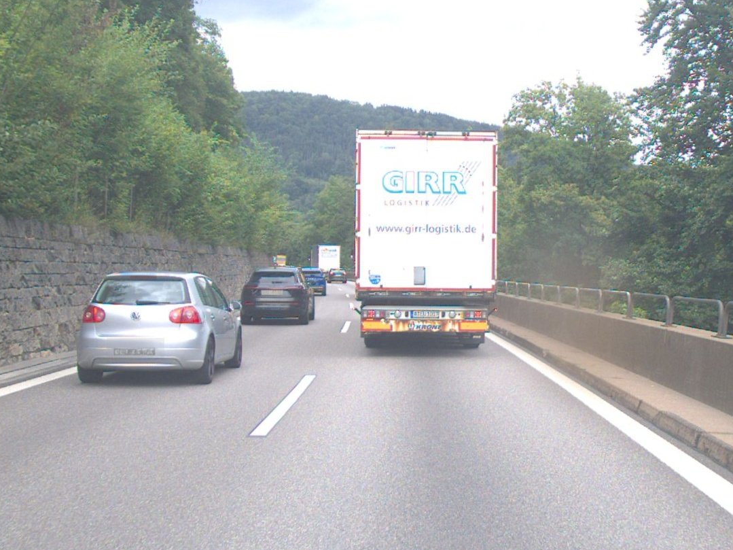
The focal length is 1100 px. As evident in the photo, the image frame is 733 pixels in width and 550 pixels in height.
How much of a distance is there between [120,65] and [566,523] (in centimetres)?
1932

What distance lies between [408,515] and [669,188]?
28.7m

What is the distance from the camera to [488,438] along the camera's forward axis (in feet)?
33.7

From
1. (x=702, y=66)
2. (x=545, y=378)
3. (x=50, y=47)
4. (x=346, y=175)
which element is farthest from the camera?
(x=702, y=66)

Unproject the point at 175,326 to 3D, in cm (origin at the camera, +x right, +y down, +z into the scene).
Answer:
(-233, 61, 1369)

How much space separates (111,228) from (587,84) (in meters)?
40.1

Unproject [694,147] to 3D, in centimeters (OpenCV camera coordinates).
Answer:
(1139, -420, 3735)

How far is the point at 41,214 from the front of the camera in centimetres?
2038

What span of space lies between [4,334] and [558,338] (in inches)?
450

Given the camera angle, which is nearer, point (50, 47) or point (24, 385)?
point (24, 385)

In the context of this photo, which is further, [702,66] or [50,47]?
[702,66]

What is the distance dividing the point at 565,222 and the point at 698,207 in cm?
2399

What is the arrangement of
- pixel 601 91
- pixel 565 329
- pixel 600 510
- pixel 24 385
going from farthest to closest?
pixel 601 91
pixel 565 329
pixel 24 385
pixel 600 510

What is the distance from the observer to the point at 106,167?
25.3 meters

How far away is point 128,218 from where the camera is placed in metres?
26.7

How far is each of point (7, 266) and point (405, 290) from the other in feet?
21.3

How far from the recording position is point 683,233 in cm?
3411

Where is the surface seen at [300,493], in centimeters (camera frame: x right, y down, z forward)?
(-45, 143, 764)

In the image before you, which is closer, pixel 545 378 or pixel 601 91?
pixel 545 378

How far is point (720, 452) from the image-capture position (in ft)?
29.3

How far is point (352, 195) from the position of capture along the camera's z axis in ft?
63.1

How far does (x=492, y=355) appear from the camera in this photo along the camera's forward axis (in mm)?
20139

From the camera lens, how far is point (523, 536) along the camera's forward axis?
20.8 feet
